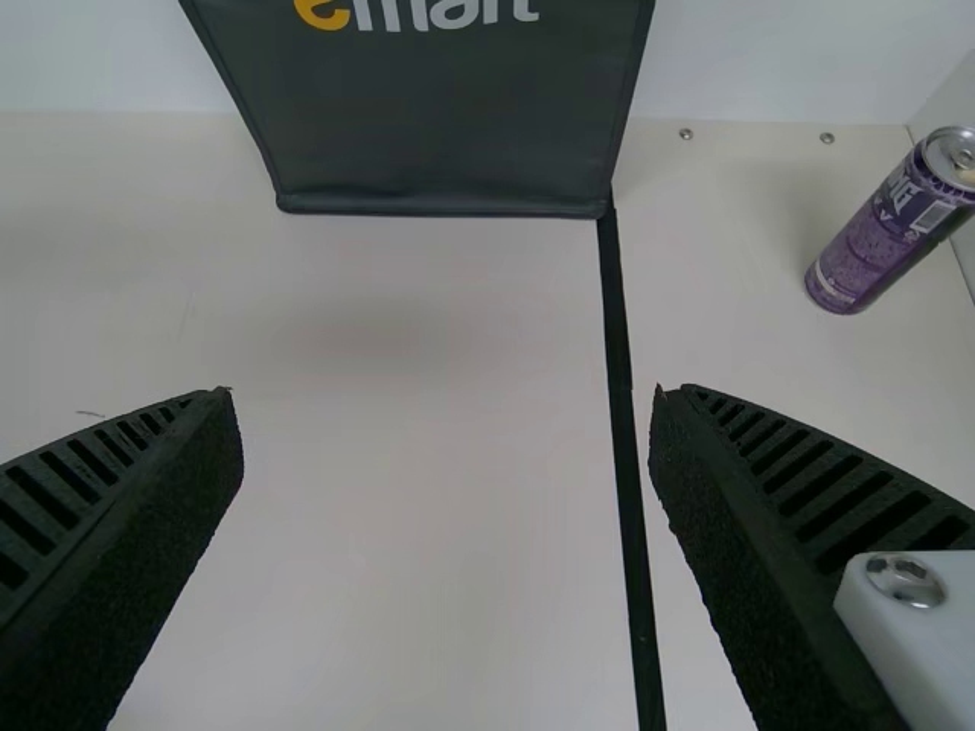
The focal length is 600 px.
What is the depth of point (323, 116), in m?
0.440
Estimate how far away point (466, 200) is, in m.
0.526
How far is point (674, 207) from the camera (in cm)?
54.5
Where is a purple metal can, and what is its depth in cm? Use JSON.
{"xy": [884, 235], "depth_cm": 41.6}
